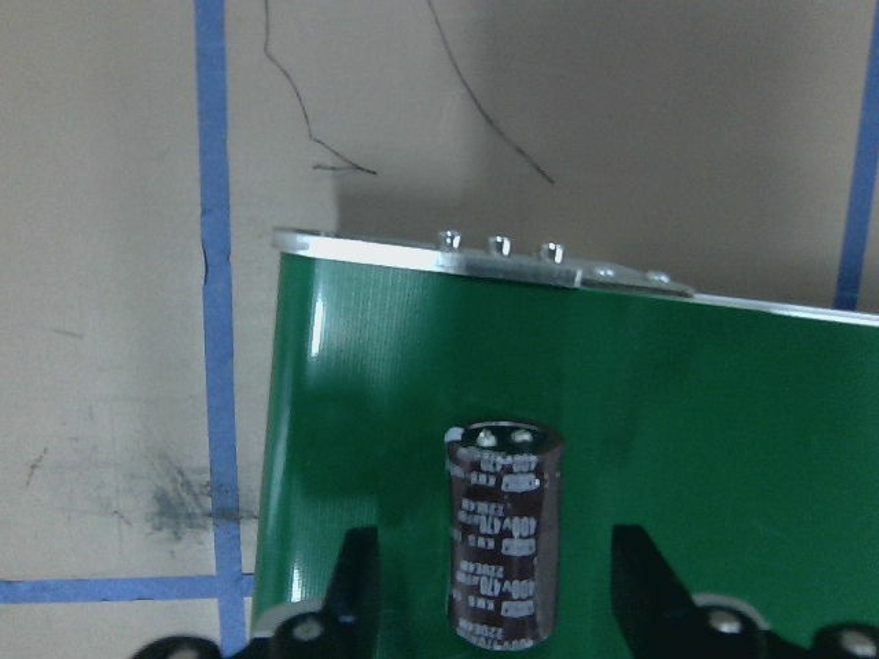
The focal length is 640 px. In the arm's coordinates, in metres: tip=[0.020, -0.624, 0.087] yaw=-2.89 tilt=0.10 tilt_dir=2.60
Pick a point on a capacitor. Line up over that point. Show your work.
Capacitor: at (504, 477)
Spot straight below the gripper: (489, 547)
Error right in the image ≈ 0.003 m
Error up in the image ≈ 0.020 m
Image right, in the arm's axes = (cos(yaw), sin(yaw)) = (cos(-2.89), sin(-2.89)) = (-0.969, -0.249)
Image up, in the arm's axes = (-sin(yaw), cos(yaw)) = (0.249, -0.969)
Move = error right × image right + error up × image up = 0.003 × (-0.969, -0.249) + 0.020 × (0.249, -0.969) = (0.002, -0.020) m
Goal = tip + move = (0.020, -0.624) + (0.002, -0.020) = (0.022, -0.644) m
Distance to move = √(0.002² + (-0.020)²) = 0.02010 m
Lined up before moving (within 0.02 m)? 0.02010 ≥ 0.02, so no
